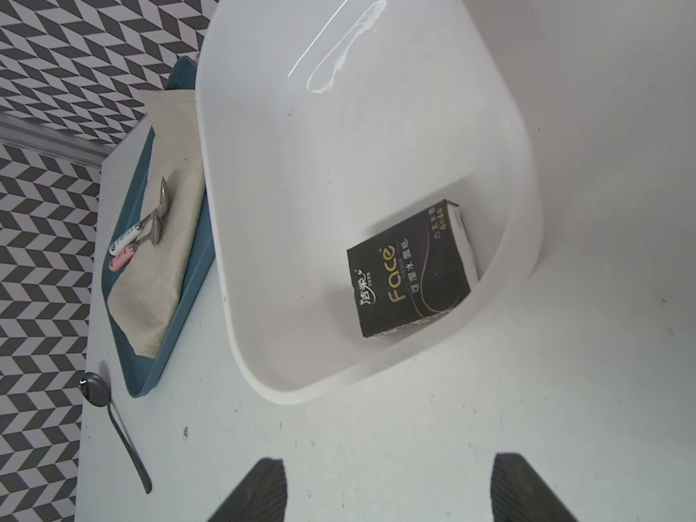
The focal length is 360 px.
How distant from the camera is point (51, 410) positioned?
0.579 metres

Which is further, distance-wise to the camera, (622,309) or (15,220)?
(15,220)

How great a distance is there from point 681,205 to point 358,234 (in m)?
0.142

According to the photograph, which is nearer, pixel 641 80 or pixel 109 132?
pixel 641 80

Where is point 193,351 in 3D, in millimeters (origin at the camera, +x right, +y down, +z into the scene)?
(-141, 78, 329)

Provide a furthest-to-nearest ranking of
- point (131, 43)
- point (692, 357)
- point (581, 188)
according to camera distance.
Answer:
point (131, 43) > point (581, 188) > point (692, 357)

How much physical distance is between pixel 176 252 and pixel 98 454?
32.3cm

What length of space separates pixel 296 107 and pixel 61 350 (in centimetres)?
59.9

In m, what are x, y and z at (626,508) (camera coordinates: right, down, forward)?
(0.100, 0.083, 0.126)

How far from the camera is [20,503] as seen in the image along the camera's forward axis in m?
0.547

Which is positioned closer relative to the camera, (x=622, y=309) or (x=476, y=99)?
(x=622, y=309)

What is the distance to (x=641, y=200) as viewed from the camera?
0.132m

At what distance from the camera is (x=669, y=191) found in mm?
128

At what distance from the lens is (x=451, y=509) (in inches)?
6.50

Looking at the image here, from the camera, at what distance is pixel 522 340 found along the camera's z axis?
0.500 ft

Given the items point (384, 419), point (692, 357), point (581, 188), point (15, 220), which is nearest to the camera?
point (692, 357)

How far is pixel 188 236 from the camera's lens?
13.32 inches

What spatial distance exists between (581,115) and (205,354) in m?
0.308

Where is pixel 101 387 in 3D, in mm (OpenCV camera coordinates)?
(-328, 157, 478)

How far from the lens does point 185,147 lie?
0.348 meters

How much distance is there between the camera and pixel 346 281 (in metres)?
0.215

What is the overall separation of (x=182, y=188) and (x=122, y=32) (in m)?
0.195

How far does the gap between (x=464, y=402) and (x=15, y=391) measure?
0.694m
